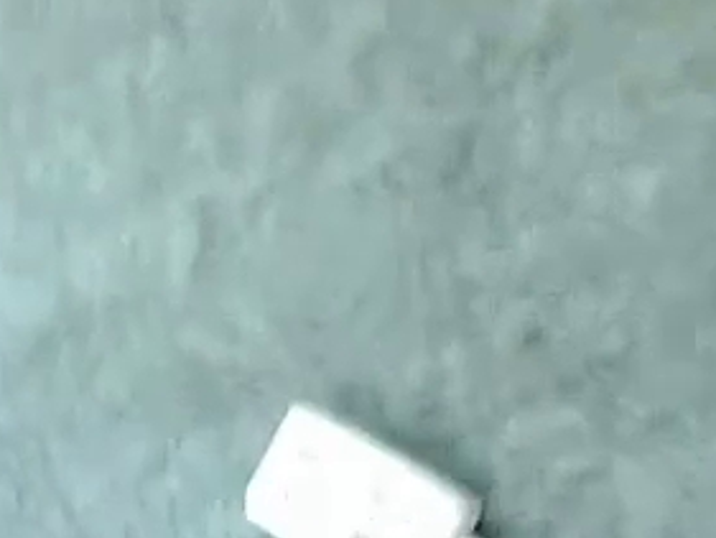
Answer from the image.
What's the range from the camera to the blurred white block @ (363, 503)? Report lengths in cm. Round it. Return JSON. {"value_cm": 24}
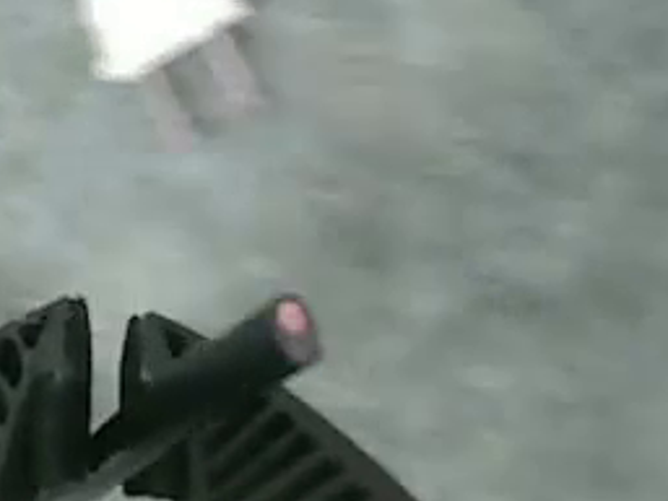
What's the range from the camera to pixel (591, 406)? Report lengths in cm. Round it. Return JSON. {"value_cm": 20}
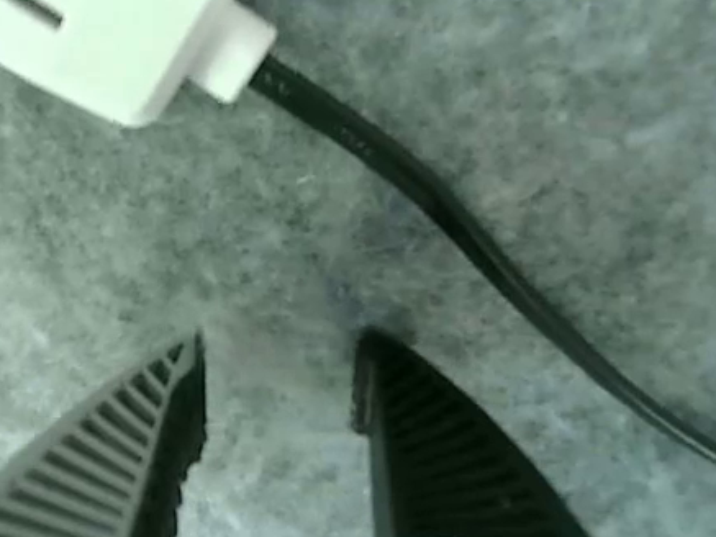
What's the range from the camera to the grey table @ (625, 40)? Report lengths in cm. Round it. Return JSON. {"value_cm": 10}
